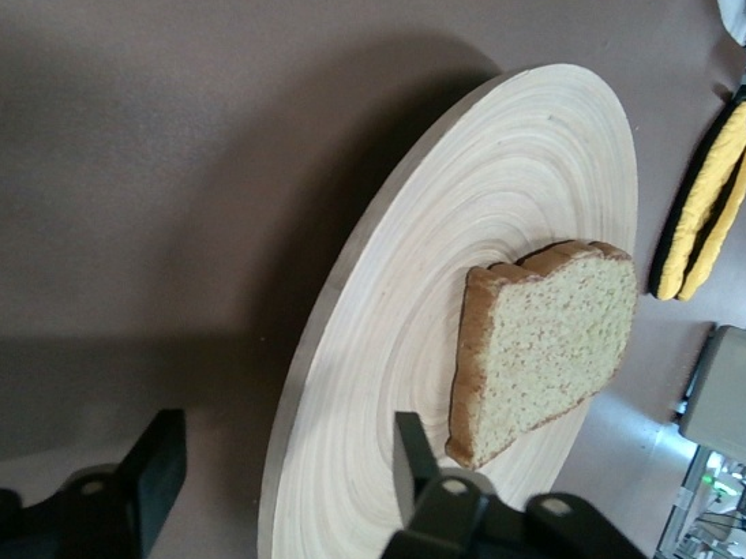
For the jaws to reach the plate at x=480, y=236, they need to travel 9.1 centimeters right, 6.3 centimeters up and 10.8 centimeters forward.
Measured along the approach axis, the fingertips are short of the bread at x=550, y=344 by 14.7 centimeters.
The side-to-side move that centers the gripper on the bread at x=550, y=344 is 14.6 centimeters right.
